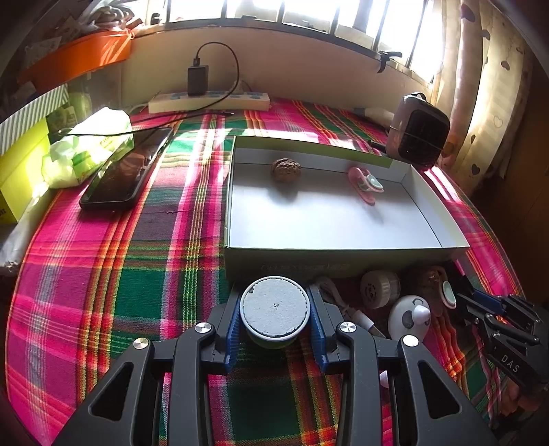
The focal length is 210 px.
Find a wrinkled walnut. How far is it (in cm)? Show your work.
Pixel: (285, 168)
Edges: (271, 170), (300, 170)
Size in the image = 300 − 271 = 29 px
Actual size ≈ 2.9 cm
Distance = focal length × actual size ÷ size in the image = 210 × 2.9 ÷ 29 = 21.0 cm
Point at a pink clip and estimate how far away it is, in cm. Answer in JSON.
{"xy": [365, 184], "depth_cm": 21.2}
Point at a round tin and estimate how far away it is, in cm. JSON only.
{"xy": [275, 310], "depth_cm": 9.4}
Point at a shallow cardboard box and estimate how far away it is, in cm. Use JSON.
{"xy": [329, 256], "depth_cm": 12.2}
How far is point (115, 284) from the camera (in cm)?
11.7
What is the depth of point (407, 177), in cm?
25.2
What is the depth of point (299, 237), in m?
0.17
